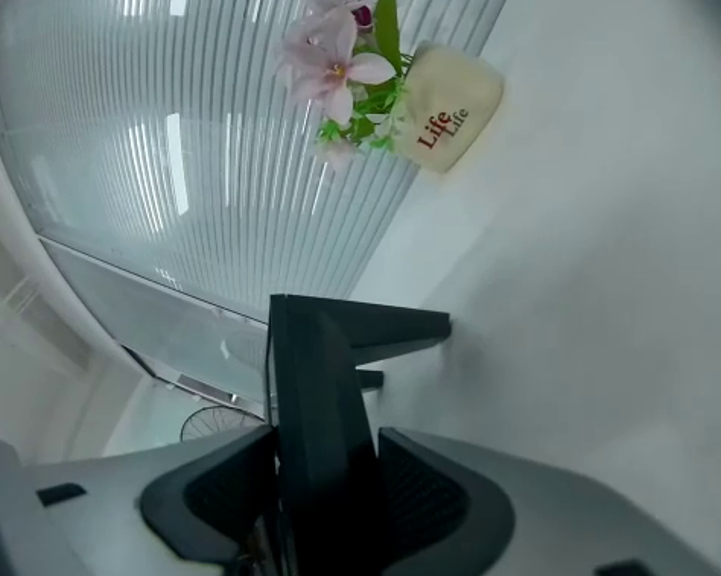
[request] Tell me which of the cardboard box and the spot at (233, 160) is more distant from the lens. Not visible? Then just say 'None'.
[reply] None
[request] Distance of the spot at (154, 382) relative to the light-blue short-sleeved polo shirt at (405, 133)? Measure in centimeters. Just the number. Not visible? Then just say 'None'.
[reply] None
[request] Please determine how far apart the spot at (419, 193) and the cream pouch at (446, 117) are. Measure in centimeters. Just the number. Not visible? Then just say 'None'.
[reply] 14
[request] Looking at this photo, what's the depth of the spot at (335, 224)? Measure in centimeters. Just the number.
[reply] 47
